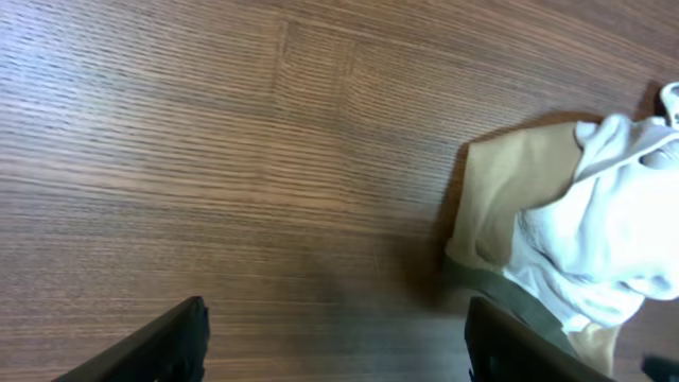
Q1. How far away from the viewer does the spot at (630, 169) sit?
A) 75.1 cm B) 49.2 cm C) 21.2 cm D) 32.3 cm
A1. C)

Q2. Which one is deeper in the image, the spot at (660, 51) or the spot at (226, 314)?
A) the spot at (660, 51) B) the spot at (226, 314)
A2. A)

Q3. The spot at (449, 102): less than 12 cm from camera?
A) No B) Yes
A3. A)

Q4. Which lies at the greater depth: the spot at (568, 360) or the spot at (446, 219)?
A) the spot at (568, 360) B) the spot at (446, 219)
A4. B)

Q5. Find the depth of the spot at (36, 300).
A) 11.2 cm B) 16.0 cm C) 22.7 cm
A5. B)

